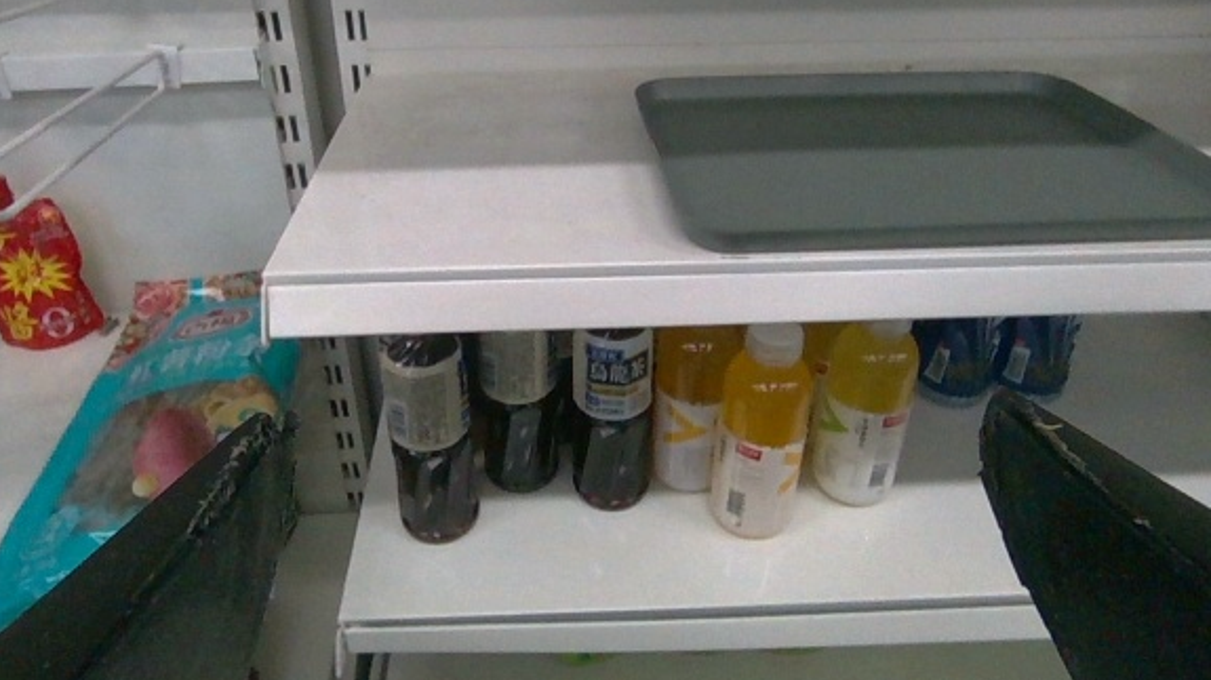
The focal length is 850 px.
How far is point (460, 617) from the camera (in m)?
0.623
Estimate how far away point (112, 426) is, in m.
0.671
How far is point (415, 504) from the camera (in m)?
0.662
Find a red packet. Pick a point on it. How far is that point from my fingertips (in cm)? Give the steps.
Where the fingertips would meet: at (625, 432), depth ≈ 10.0 cm
Red packet: at (24, 260), depth ≈ 78.0 cm
Ahead = object depth - fingertip depth = 78.0 - 10.0 = 68.0 cm
Right of the fingertips ≈ -49.4 cm
Down from the fingertips ≈ -0.5 cm
Total distance = √(ahead² + right² + down²) = √(68.0² + (-49.4)² + (-0.5)²) = 84.1 cm
